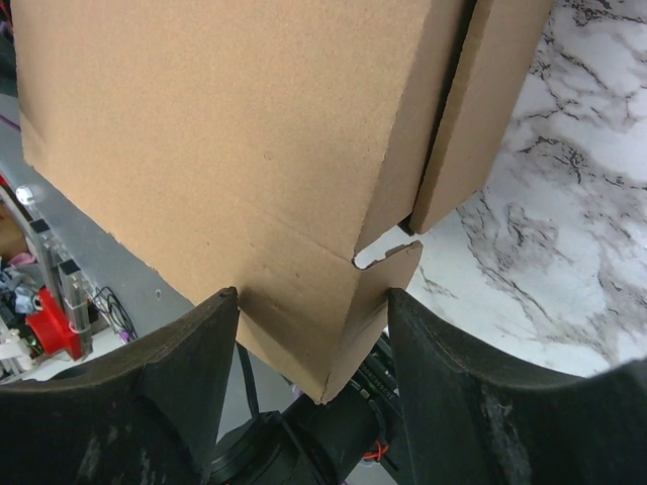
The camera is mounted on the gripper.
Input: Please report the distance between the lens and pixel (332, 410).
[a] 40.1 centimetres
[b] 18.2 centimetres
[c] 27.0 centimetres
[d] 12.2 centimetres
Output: [c] 27.0 centimetres
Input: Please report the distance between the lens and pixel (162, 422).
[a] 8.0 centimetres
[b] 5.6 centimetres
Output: [a] 8.0 centimetres
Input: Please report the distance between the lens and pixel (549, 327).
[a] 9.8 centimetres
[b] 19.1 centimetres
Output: [b] 19.1 centimetres
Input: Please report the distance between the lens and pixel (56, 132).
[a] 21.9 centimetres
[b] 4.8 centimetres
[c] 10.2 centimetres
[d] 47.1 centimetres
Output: [a] 21.9 centimetres
